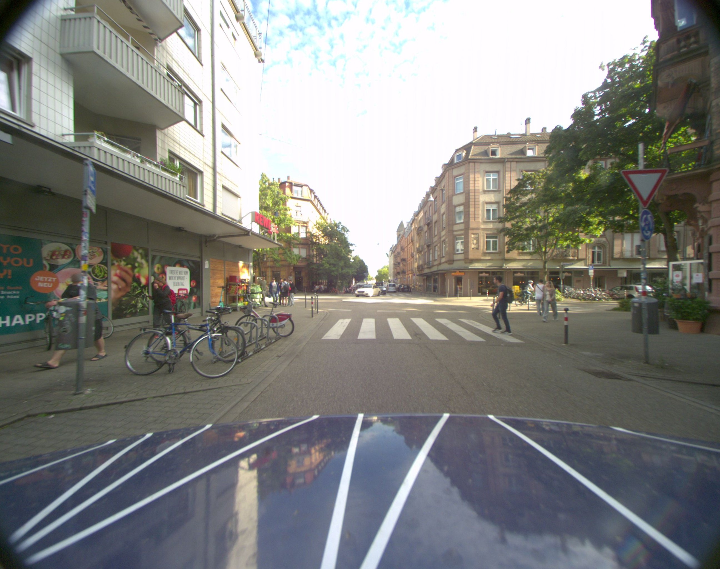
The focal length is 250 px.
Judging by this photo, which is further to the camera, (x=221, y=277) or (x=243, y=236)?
(x=221, y=277)

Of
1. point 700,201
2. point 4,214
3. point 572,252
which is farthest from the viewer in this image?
point 572,252

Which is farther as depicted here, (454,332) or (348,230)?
(348,230)

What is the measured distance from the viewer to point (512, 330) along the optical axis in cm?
755

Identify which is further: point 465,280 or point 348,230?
point 348,230

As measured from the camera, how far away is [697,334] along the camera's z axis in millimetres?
6833

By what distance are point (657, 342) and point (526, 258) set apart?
2456 centimetres

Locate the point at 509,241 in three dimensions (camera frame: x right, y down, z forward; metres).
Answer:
(14.93, -4.60, 25.44)

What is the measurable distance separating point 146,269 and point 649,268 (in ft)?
140

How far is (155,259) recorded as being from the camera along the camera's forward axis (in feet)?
27.1

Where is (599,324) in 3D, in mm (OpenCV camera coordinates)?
(8370, 1312, 8880)

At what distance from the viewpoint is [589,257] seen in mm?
27864

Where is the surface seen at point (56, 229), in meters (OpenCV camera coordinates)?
(-6.86, -1.30, 5.69)

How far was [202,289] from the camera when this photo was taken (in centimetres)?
1044

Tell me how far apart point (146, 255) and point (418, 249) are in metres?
47.4

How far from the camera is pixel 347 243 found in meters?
37.4

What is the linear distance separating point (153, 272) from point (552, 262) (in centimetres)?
3433

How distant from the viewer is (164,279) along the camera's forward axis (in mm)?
8635

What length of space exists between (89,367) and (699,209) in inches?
596

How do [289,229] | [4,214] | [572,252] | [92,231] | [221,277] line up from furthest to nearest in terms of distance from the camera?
1. [289,229]
2. [572,252]
3. [221,277]
4. [92,231]
5. [4,214]

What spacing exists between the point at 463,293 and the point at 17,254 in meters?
30.4

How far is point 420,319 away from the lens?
1089 centimetres

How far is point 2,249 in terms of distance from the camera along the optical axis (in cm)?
486
